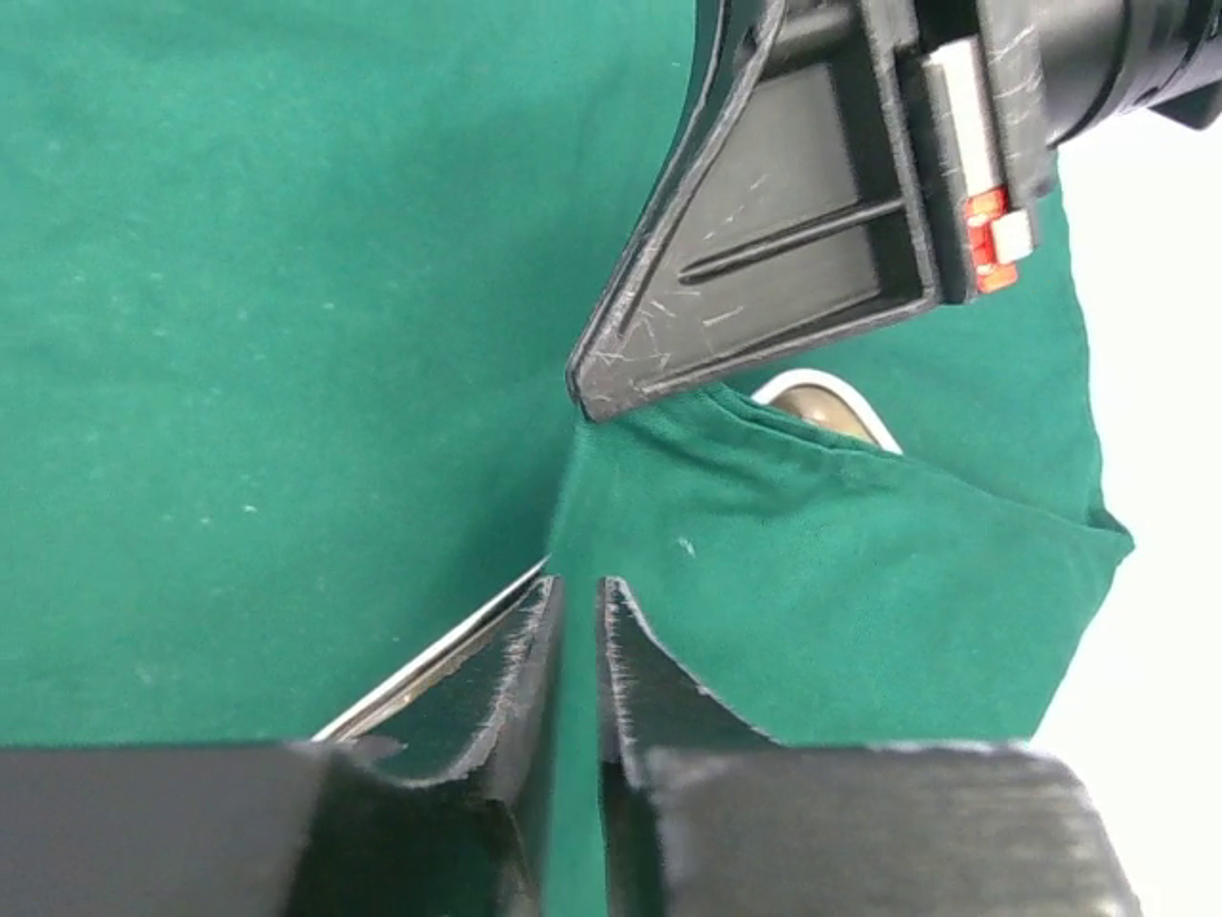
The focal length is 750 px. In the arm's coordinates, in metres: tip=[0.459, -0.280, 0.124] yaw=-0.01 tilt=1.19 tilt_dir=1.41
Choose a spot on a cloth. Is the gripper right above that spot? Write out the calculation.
Cloth: pixel (312, 234)
Spot straight below the gripper: (474, 636)
Gap right in the picture ≈ -0.066 m
Gap up in the picture ≈ 0.133 m
Picture right, in the arm's axes = (cos(yaw), sin(yaw)) = (cos(-0.01), sin(-0.01)) = (1.000, -0.010)
Picture up, in the arm's axes = (-sin(yaw), cos(yaw)) = (0.010, 1.000)
Move = gap right · picture right + gap up · picture up = -0.066 · (1.000, -0.010) + 0.133 · (0.010, 1.000) = (-0.065, 0.134) m
Target = tip + move = (0.459, -0.280) + (-0.065, 0.134) = (0.394, -0.146) m
Length of the move = √((-0.065)² + 0.134²) = 0.149 m
Lined up (within 0.02 m)? 0.149 ≥ 0.02, so no
